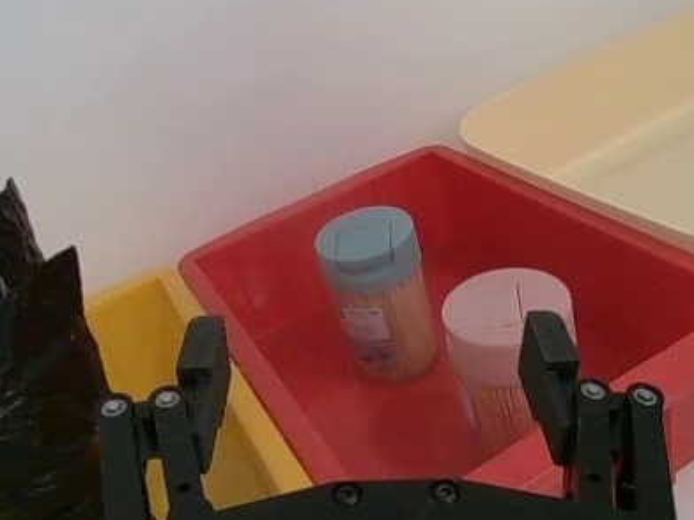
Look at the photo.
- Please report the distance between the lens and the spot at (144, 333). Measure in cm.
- ~39.9cm
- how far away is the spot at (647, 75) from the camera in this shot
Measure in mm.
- ~514mm
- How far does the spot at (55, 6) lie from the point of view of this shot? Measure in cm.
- ~37.8cm
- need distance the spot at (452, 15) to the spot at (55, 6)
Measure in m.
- ~0.252m
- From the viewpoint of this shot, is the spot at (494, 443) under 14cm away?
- No
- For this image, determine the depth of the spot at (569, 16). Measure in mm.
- ~521mm
